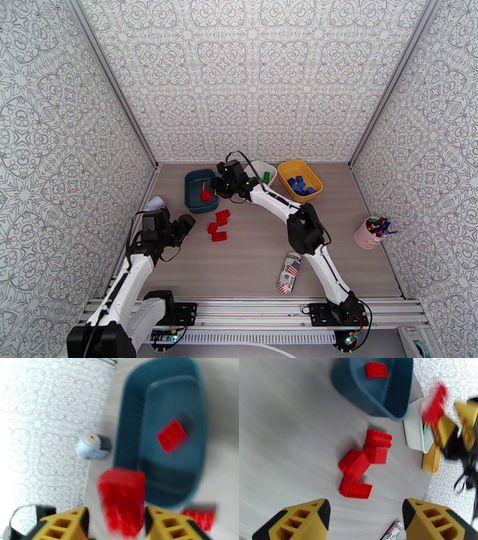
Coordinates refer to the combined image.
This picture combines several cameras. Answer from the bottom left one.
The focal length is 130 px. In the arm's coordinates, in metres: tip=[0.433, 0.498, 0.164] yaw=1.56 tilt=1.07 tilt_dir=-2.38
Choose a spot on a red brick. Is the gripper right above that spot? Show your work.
Red brick: pixel (122, 501)
Going straight down, the gripper lands at: (121, 512)
Gap right in the image ≈ 0.002 m
Gap up in the image ≈ 0.010 m
Image right, in the arm's axes = (cos(yaw), sin(yaw)) = (cos(1.56), sin(1.56)) = (0.011, 1.000)
Image up, in the arm's axes = (-sin(yaw), cos(yaw)) = (-1.000, 0.011)
Move = gap right * image right + gap up * image up = 0.002 * (0.011, 1.000) + 0.010 * (-1.000, 0.011) = (-0.010, 0.002) m
Target = tip + move = (0.433, 0.498) + (-0.010, 0.002) = (0.423, 0.500) m
Length of the move = sqrt((-0.010)^2 + 0.002^2) = 0.010 m
Lined up (within 0.02 m)? 0.010 < 0.02, so yes
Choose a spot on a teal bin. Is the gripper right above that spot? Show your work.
Teal bin: pixel (167, 403)
Going straight down, the gripper lands at: (121, 512)
Gap right in the image ≈ -0.022 m (as if seen from straight overhead; perspective puts the point's pixel right of the landing spot)
Gap up in the image ≈ 0.165 m
Image right, in the arm's axes = (cos(yaw), sin(yaw)) = (cos(1.56), sin(1.56)) = (0.011, 1.000)
Image up, in the arm's axes = (-sin(yaw), cos(yaw)) = (-1.000, 0.011)
Move = gap right * image right + gap up * image up = -0.022 * (0.011, 1.000) + 0.165 * (-1.000, 0.011) = (-0.165, -0.020) m
Target = tip + move = (0.433, 0.498) + (-0.165, -0.020) = (0.268, 0.478) m
Length of the move = sqrt((-0.165)^2 + (-0.020)^2) = 0.166 m
Lined up (within 0.02 m)? 0.166 >= 0.02, so no
